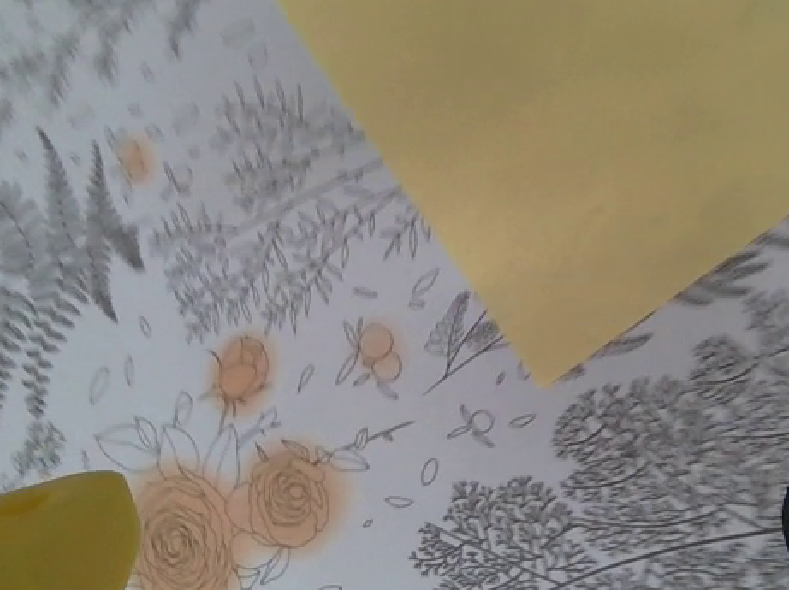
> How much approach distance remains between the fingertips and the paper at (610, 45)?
Roughly 10.8 cm.
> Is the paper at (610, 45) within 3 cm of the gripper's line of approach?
no
